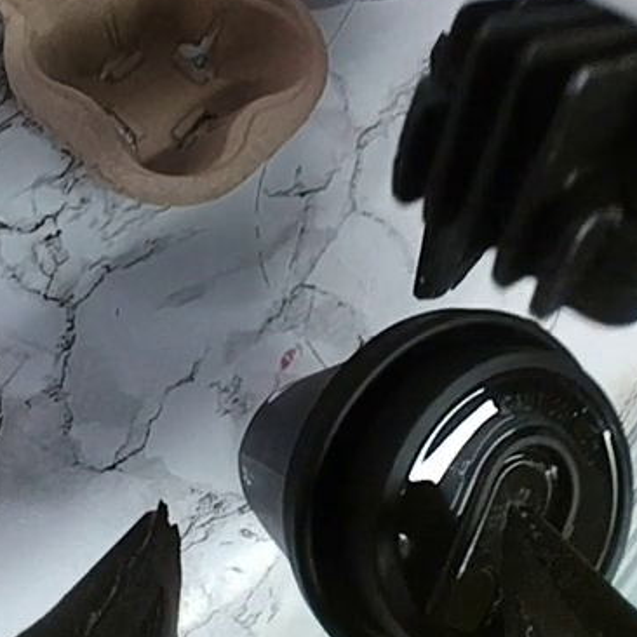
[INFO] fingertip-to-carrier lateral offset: left by 0.089 m
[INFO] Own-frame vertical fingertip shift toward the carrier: up
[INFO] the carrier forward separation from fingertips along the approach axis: 0.151 m
